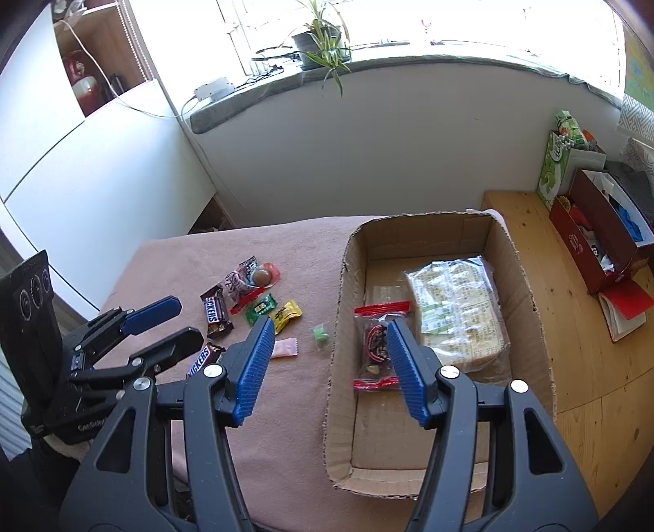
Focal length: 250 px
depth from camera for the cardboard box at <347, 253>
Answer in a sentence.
I'd estimate 25.4 cm.

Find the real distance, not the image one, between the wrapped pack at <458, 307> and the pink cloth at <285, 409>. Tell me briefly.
Roughly 19.2 cm.

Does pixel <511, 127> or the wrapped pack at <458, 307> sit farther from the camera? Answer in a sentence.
That would be pixel <511, 127>.

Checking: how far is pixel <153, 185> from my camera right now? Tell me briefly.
About 60.4 cm.

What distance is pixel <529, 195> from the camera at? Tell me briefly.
About 62.8 cm.

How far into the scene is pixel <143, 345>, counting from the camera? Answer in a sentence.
The depth is 31.8 cm.

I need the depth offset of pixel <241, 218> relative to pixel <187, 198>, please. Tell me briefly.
By about 20.8 cm.

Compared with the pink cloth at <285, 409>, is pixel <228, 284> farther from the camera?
Yes.

